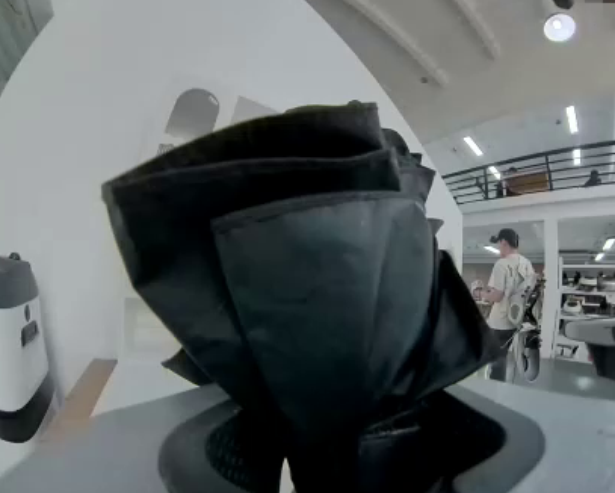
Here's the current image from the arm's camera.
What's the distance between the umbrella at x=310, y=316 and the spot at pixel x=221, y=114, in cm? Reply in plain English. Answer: Around 112 cm.
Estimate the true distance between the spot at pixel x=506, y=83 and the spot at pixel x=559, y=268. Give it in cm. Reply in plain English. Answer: Close to 439 cm.
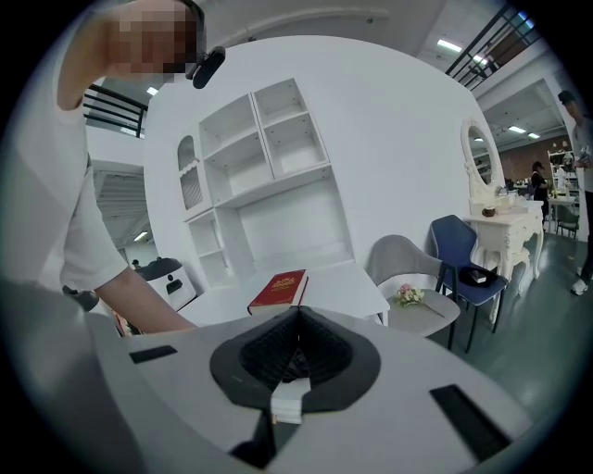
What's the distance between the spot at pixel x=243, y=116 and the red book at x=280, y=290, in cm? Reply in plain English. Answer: Around 118 cm.
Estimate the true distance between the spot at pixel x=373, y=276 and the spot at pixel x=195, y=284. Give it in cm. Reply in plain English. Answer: Close to 161 cm.
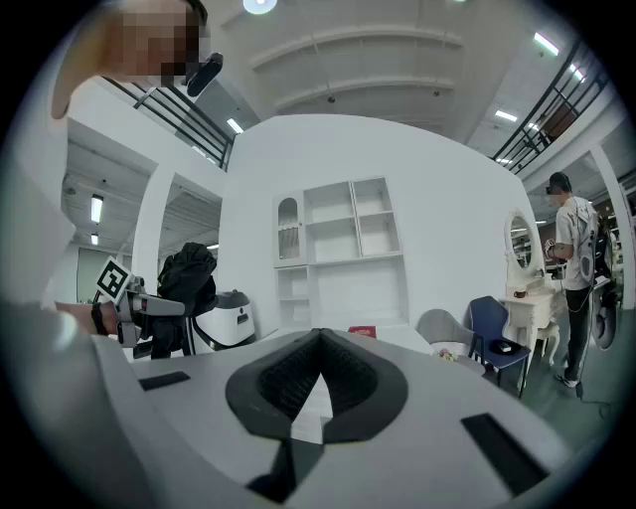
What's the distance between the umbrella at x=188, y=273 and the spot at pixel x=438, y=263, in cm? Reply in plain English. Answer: Around 155 cm.
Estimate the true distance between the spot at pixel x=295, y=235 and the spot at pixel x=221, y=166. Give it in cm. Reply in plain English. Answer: Close to 219 cm.
